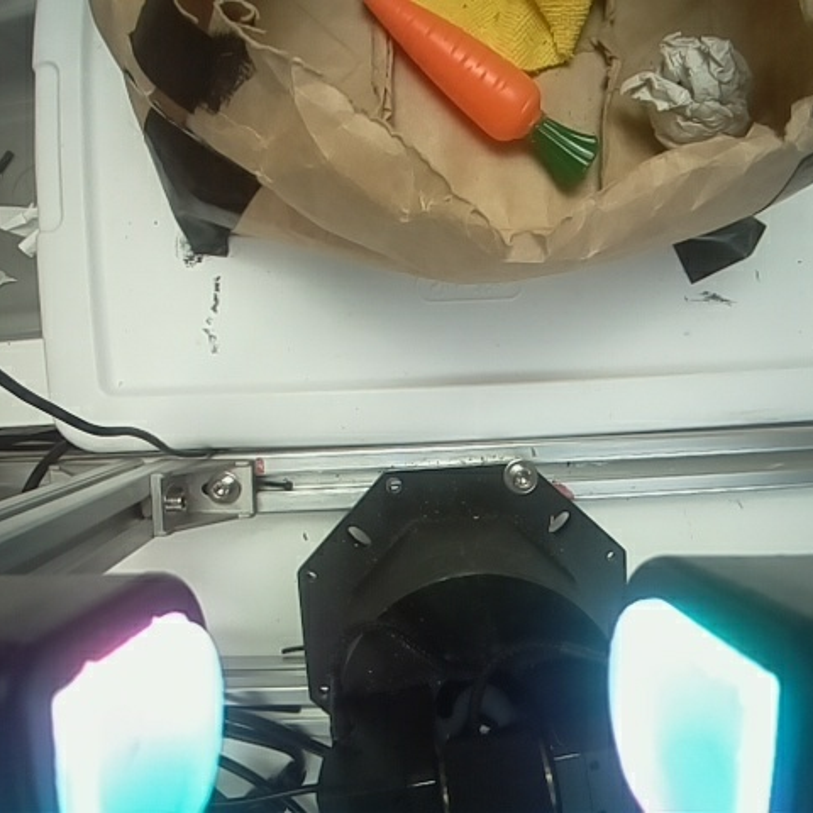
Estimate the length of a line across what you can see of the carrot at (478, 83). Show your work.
Physical size ≈ 2.8 cm
Opposite edges: (458, 105), (502, 58)
Size in the image = √((502 − 458)² + (105 − 58)²) = 64 px
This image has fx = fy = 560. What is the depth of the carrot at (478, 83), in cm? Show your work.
Distance from the camera = focal length × physical size ÷ size in the image = 560 × 2.8 ÷ 64 = 24.5 cm
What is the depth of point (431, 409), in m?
0.286
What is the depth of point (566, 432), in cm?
28.3
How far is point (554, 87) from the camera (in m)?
0.273
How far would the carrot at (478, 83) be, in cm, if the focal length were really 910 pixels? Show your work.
Distance from the camera = focal length × physical size ÷ size in the image = 910 × 2.8 ÷ 64 = 39.8 cm
